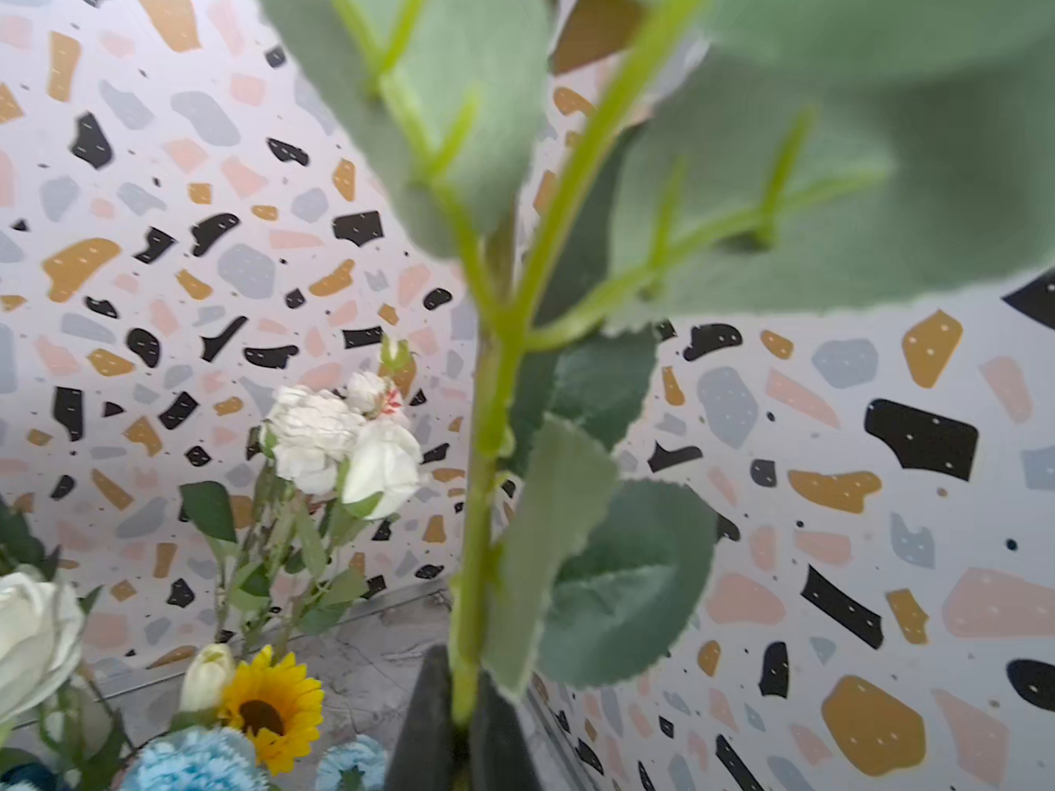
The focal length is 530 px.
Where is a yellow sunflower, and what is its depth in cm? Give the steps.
Position in the image: (270, 702)
Opposite edges: (238, 667), (311, 744)
Apparent size = √((311 − 238)² + (744 − 667)²) = 106 px
Actual size ≈ 6.8 cm
Depth = focal length × actual size / apparent size = 530 × 6.8 / 106 = 34.0 cm
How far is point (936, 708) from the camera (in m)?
0.316
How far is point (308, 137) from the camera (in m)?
0.540
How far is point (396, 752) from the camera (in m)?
0.070
